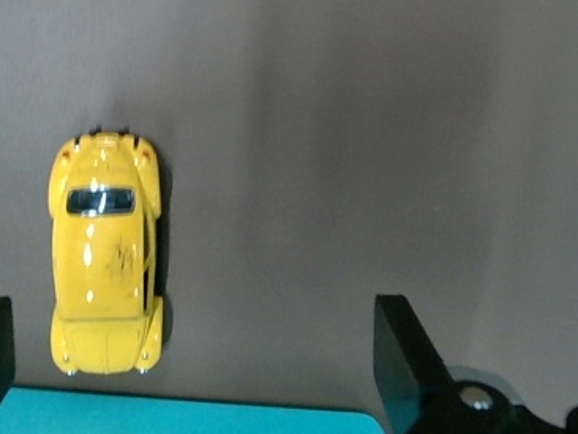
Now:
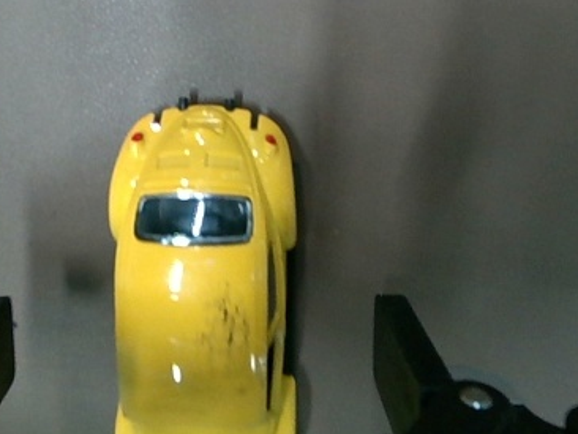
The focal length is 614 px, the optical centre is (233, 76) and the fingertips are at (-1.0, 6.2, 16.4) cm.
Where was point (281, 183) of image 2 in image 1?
[152, 179]
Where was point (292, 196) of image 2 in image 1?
[158, 187]
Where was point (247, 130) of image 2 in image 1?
[131, 148]
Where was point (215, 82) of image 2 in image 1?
[112, 120]
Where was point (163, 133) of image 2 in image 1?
[81, 152]
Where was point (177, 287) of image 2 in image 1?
[91, 240]
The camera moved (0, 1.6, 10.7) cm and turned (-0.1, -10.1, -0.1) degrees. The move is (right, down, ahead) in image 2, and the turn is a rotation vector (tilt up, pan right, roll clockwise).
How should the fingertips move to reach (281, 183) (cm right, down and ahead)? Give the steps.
Match in image 1: (152, 179)
Lens distortion: small
Without the rotation = (152, 179) rotated by (0.1, 10.1, 0.1) degrees = (261, 177)
Shift in x = 261 − 281 = -20 px
Pixels from centre = 261 − 233 = 28 px
Depth = (focal length × move right − pixels from centre × move ahead) ÷ shift = (614 × 0 − 28 × 10.7) ÷ (-20) = (0 − 299.6) ÷ (-20) = -299.6 ÷ (-20) = 15.0 cm
Right of the camera = (x − centre x) × depth ÷ focal length = (281 − 233) × 15.0 ÷ 614 = 1.2 cm
Down from the camera = (y − centre y) × depth ÷ focal length = (183 − 76) × 15.0 ÷ 614 = 2.6 cm
Offset = (right, down, depth) − fingertips = (1.2, 2.6, 15.0) − (-1.0, 6.2, 16.4) = (2.2, -3.6, -1.4) cm
Would the fingertips close on that exact spot? no
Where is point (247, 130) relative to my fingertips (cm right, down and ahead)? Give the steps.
Match in image 1: (131, 148)
Lens distortion: small
Without the rotation = (131, 148) rotated by (0.1, 10.1, 0.1) degrees = (240, 146)
Shift in y = 146 − 130 = 16 px
Pixels from centre = 146 − 76 = 70 px
Depth = (focal length × move down − pixels from centre × move ahead) ÷ shift = (614 × 1.6 − 70 × 10.7) ÷ 16 = (982.4 − 749) ÷ 16 = 233.4 ÷ 16 = 14.6 cm
Right of the camera = (x − centre x) × depth ÷ focal length = (247 − 233) × 14.6 ÷ 614 = 0.3 cm
Down from the camera = (y − centre y) × depth ÷ focal length = (130 − 76) × 14.6 ÷ 614 = 1.3 cm
Offset = (right, down, depth) − fingertips = (0.3, 1.3, 14.6) − (-1.0, 6.2, 16.4) = (1.3, -4.9, -1.8) cm
Would the fingertips close on that exact spot? no
